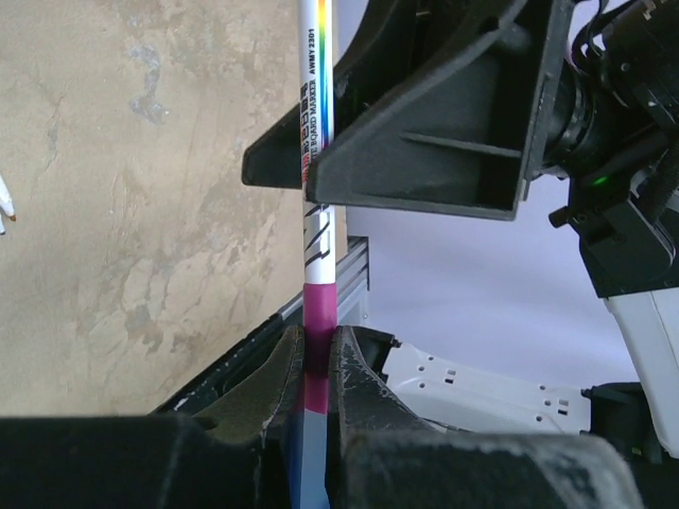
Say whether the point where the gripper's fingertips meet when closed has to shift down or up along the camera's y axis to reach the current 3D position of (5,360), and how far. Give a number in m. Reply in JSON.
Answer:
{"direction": "down", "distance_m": 0.039}

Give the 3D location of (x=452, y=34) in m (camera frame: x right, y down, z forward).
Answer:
(0.038, -0.074, 0.154)

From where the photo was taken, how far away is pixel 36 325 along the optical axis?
0.295 m

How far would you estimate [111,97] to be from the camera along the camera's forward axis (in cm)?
32.7

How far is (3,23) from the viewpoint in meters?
0.260

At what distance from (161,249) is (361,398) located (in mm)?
337

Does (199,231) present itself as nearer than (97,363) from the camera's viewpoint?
No

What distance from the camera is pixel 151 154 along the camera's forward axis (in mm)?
363

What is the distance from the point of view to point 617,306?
0.927 feet

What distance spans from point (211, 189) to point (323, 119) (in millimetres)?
329

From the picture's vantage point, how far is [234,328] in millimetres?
489

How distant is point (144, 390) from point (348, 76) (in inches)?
12.67

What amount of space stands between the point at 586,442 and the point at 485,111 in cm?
15.0

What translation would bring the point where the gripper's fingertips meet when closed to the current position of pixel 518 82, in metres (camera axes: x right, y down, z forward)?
(0.068, -0.087, 0.013)

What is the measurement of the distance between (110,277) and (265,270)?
0.680 feet

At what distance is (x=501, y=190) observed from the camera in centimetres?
16.8

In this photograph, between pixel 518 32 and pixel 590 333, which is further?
pixel 590 333

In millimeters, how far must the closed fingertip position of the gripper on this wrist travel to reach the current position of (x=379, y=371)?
329

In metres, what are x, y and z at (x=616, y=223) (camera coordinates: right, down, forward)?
(0.143, -0.016, 0.231)

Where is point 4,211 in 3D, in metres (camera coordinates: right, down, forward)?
(-0.196, -0.025, 0.268)

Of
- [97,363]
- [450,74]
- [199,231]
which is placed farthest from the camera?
[199,231]

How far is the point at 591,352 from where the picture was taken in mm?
694

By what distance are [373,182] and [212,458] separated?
4.34 inches

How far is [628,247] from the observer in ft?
0.774

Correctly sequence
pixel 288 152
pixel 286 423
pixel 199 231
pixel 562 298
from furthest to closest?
pixel 562 298 → pixel 199 231 → pixel 288 152 → pixel 286 423

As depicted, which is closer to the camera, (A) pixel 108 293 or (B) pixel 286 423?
(B) pixel 286 423

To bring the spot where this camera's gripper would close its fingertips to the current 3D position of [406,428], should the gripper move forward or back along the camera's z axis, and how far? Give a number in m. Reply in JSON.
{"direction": "back", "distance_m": 0.074}
